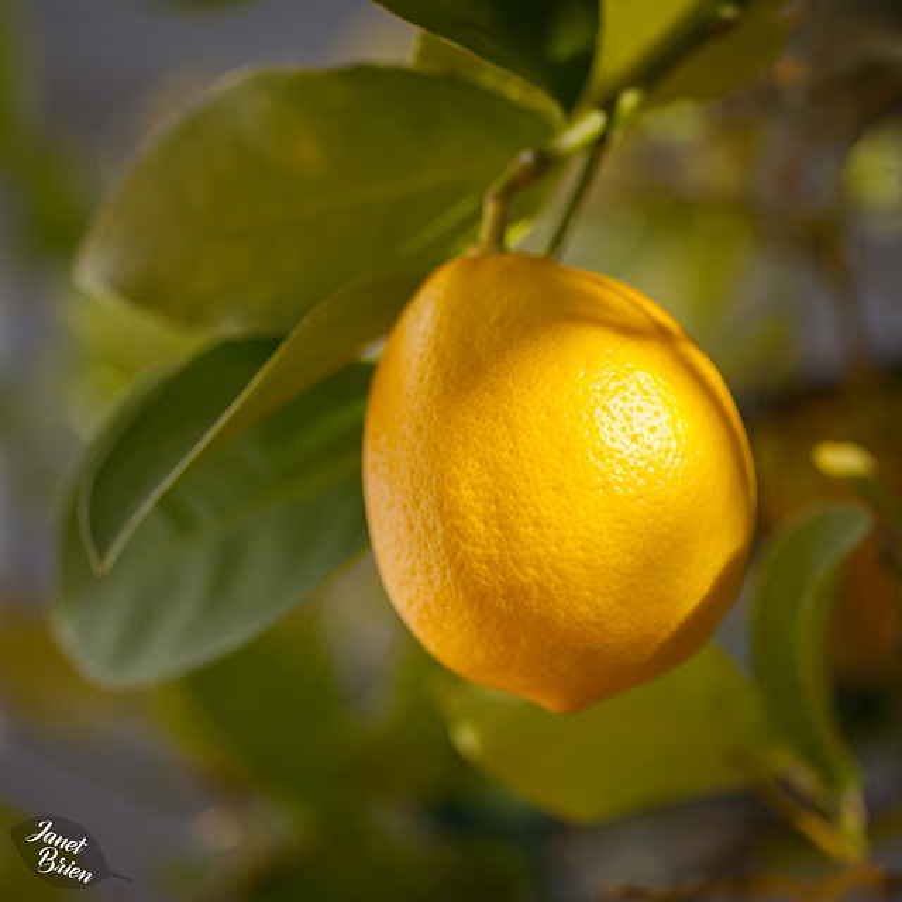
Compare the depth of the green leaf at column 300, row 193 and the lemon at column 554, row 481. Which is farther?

green leaf

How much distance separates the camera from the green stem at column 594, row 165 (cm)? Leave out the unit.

24.3

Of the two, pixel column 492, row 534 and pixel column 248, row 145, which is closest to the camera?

pixel column 492, row 534

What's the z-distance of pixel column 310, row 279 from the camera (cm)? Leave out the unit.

25.3

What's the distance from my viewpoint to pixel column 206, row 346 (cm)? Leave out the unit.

25.3

